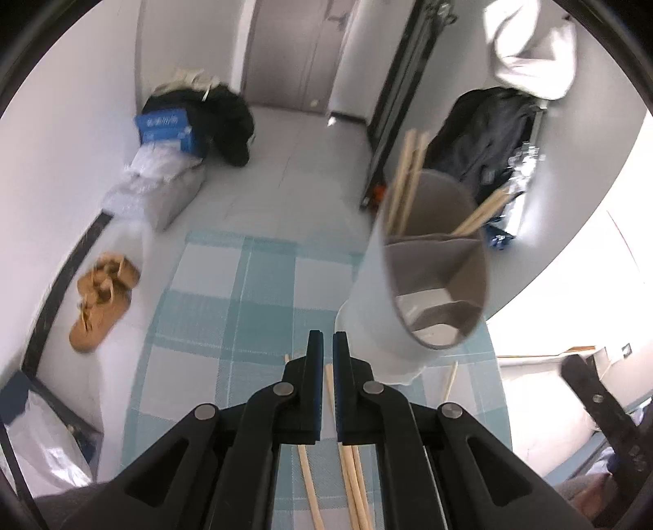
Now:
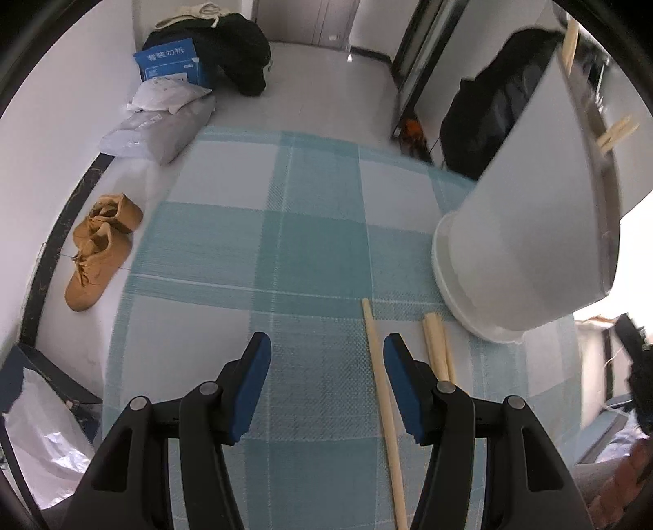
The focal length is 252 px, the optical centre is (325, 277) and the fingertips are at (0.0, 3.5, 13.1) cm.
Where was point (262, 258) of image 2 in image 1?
[227, 328]
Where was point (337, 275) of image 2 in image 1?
[272, 340]
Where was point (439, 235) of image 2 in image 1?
[339, 315]
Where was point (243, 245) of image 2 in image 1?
[216, 319]
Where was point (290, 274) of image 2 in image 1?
[243, 339]
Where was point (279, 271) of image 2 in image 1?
[238, 337]
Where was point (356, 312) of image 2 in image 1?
[281, 362]
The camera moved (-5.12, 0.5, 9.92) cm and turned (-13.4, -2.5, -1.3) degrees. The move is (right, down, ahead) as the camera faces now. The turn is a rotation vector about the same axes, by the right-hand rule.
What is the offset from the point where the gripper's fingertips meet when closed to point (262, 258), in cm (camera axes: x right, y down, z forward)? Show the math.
Match in image 1: (227, 328)
Lens distortion: too large to triangulate
Depth ≈ 14.8 cm
Right of the camera = (x - centre x) · depth / focal length = (262 - 325) · 14.8 / 252 = -3.7 cm
Down from the camera = (y - centre y) · depth / focal length = (258 - 277) · 14.8 / 252 = -1.1 cm
Offset = (right, down, depth) - fingertips = (-3.7, -1.1, 14.8) - (0.0, 3.5, 13.1) = (-3.7, -4.6, 1.7) cm
Between the fingers? no
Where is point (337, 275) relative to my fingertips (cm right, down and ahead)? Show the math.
Match in image 1: (272, 340)
Lens distortion: too large to triangulate
Depth ≈ 15.5 cm
Right of the camera = (x - centre x) · depth / focal length = (337 - 325) · 15.5 / 252 = 0.7 cm
Down from the camera = (y - centre y) · depth / focal length = (275 - 277) · 15.5 / 252 = -0.1 cm
Offset = (right, down, depth) - fingertips = (0.7, -0.1, 15.5) - (0.0, 3.5, 13.1) = (0.7, -3.6, 2.4) cm
Between the fingers? no
